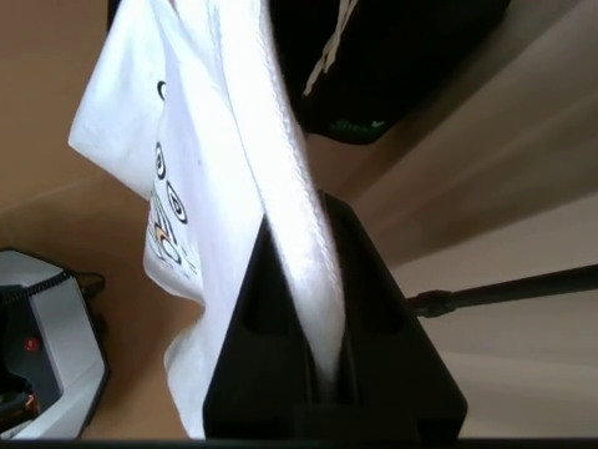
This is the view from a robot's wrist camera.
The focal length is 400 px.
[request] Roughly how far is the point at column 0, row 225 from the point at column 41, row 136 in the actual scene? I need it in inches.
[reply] roughly 11.3 in
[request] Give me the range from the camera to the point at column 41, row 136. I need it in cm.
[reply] roughly 114.6 cm
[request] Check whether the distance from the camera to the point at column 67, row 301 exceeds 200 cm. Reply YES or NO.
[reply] NO
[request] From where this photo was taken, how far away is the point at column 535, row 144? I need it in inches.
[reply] roughly 20.1 in
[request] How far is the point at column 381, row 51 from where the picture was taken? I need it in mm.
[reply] roughly 504 mm
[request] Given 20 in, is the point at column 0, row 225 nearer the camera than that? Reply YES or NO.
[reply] NO
